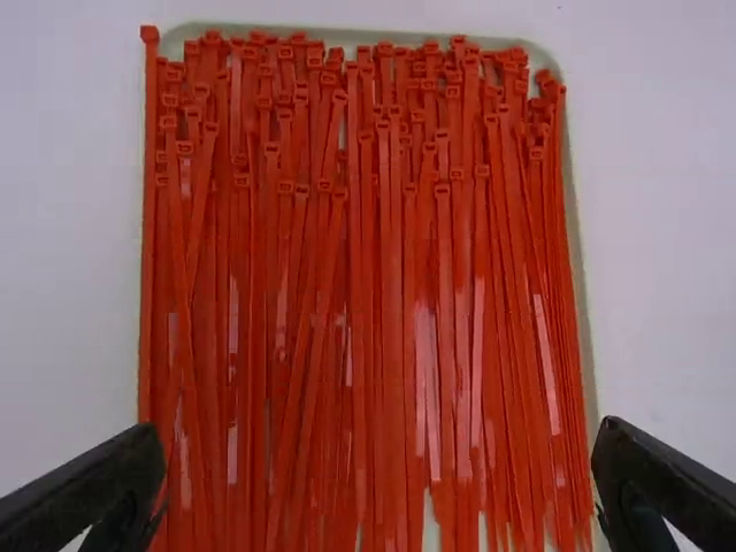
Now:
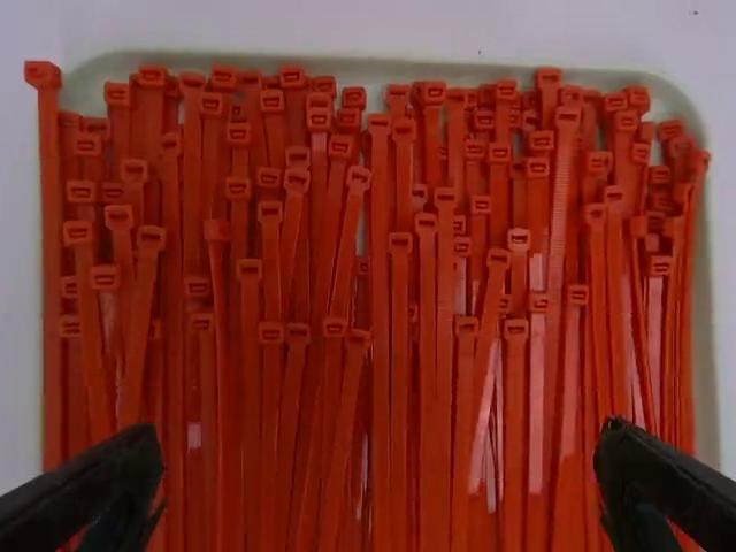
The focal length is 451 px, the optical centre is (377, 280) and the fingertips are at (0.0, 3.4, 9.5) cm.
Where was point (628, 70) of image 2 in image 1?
[513, 38]
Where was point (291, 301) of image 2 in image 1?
[297, 171]
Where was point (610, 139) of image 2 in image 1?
[502, 80]
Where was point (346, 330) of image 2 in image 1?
[332, 188]
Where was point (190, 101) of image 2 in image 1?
[235, 52]
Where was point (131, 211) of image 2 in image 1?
[200, 111]
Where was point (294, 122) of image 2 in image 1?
[299, 66]
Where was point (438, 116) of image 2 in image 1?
[390, 64]
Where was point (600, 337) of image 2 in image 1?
[499, 198]
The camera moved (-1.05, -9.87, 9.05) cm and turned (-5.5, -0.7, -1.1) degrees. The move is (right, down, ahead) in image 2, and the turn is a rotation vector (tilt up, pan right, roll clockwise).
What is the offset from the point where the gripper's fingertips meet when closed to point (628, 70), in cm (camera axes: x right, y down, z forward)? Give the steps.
In image 1: (513, 38)
Lens distortion: small
Corrected for the turn = (513, 38) rotated by (5.5, 0.7, 1.1) degrees = (533, -19)
Disparity in x = 533 - 628 = -95 px
Pixels from centre = 533 - 377 = 156 px
Depth = (focal length * move right - pixels from centre * move ahead) / disparity = (451 * (-1.05) - 156 * 9.05) / (-95) = (-473.55 - 1411.8) / (-95) = -1885.35 / (-95) = 19.8 cm
Right of the camera ~ 11.2 cm
Down from the camera ~ -9.3 cm
From the fingertips = (right, down, depth) - fingertips = (11.2, -9.3, 19.8) - (0.0, 3.4, 9.5) = (11.2, -12.7, 10.3) cm
Between the fingers? no
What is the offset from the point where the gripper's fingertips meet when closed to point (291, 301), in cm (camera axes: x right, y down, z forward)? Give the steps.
In image 1: (297, 171)
Lens distortion: small
Corrected for the turn = (297, 171) rotated by (5.5, 0.7, 1.1) degrees = (303, 123)
Disparity in y = 123 - 301 = -178 px
Pixels from centre = 123 - 280 = -157 px
Depth = (focal length * move down - pixels from centre * move ahead) / disparity = (451 * (-9.87) - (-157) * 9.05) / (-178) = (-4451.37 - (-1420.85)) / (-178) = -3030.52 / (-178) = 17.0 cm
Right of the camera = (x - centre x) * depth / focal length = (291 - 377) * 17.0 / 451 = -3.2 cm
Down from the camera = (y - centre y) * depth / focal length = (301 - 280) * 17.0 / 451 = 0.8 cm
From the fingertips = (right, down, depth) - fingertips = (-3.2, 0.8, 17.0) - (0.0, 3.4, 9.5) = (-3.2, -2.6, 7.5) cm
Between the fingers? no
